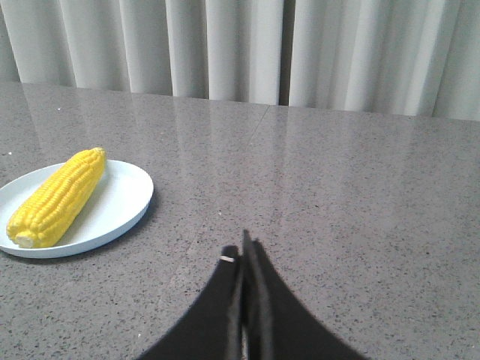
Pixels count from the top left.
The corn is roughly 54mm across.
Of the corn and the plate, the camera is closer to the corn.
